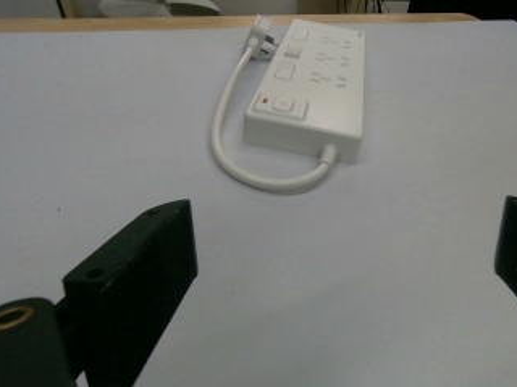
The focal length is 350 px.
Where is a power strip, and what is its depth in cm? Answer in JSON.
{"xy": [304, 110], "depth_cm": 25.6}
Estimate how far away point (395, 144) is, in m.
0.290
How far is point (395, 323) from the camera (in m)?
0.175
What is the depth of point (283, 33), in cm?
42.5
